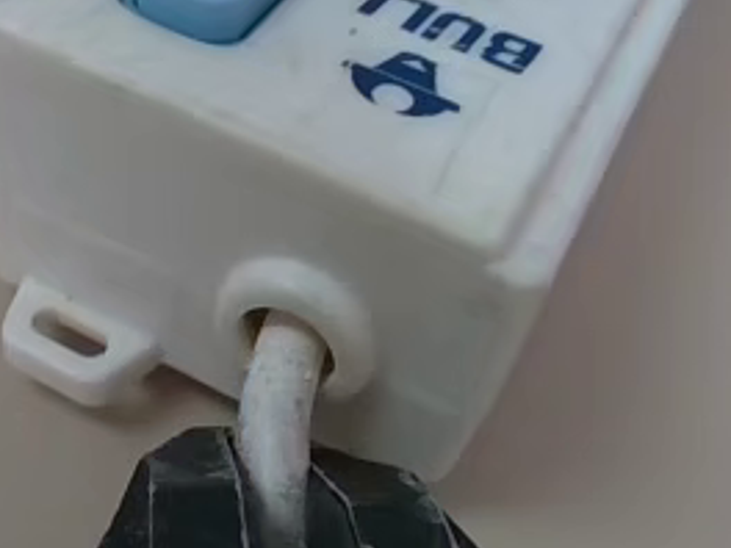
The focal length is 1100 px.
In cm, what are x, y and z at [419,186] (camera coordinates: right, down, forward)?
(0.4, -0.7, 9.6)

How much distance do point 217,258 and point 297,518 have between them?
0.029m

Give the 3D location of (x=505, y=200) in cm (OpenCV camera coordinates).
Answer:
(1.2, -0.6, 9.7)

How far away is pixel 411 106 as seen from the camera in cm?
10.3

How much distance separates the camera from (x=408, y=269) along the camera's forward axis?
0.317ft

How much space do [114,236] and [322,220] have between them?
22 mm

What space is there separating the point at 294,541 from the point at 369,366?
2.4cm

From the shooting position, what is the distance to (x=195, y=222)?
0.334ft

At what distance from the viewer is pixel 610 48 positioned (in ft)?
0.386

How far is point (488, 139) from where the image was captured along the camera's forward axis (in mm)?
102

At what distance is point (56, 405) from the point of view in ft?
0.408

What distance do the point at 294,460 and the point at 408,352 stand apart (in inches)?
0.70

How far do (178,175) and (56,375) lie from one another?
26mm

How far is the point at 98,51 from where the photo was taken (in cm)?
9.7

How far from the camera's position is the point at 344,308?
99 millimetres

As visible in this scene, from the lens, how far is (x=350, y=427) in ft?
0.347

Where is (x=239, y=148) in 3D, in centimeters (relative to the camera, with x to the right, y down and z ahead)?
(-1.1, -1.1, 9.6)
